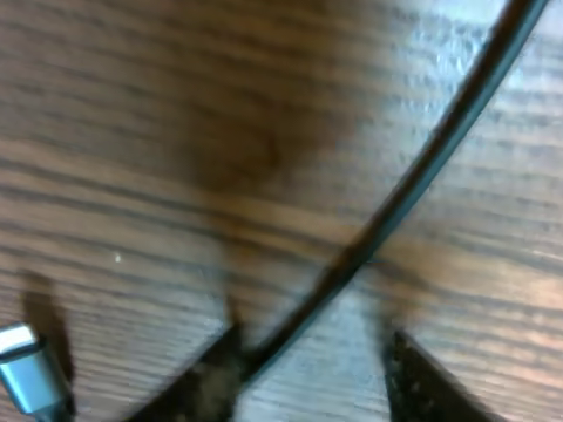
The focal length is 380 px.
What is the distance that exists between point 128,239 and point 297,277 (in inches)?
1.52

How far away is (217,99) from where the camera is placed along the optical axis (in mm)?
73

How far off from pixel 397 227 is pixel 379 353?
3.6cm

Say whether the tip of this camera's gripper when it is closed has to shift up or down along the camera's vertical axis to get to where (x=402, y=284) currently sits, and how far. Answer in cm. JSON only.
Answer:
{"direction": "up", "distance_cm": 1.7}

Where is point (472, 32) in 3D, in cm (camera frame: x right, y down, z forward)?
(3.3, -3.1, 6.3)

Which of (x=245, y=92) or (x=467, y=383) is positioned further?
(x=467, y=383)

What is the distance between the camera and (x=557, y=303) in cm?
8.3

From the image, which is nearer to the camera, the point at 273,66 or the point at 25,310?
the point at 273,66

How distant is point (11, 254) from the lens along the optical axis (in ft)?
0.307

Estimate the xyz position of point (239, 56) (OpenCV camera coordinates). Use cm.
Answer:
(-0.7, -2.8, 6.9)

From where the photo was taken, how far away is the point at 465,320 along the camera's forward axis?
88 mm

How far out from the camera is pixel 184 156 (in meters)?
0.078

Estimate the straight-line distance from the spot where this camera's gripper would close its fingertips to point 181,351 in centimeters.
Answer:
3.5

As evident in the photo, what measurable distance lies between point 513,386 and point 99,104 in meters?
0.118

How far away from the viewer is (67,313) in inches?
3.92

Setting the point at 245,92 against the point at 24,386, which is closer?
the point at 245,92

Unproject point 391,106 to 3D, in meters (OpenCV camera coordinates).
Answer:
(0.020, -0.020, 0.069)

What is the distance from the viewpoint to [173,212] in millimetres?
84

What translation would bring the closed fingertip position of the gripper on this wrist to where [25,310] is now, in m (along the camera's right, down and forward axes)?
(-0.072, -0.009, 0.005)

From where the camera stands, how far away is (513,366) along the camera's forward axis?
0.092 metres

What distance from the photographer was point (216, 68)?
7.1 cm

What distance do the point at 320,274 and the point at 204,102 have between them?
4.4cm

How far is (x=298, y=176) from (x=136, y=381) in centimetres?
7.5

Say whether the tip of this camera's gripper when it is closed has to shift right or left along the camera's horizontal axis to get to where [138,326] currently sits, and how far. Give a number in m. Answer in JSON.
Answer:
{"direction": "left", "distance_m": 0.044}

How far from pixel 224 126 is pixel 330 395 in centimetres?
7.6
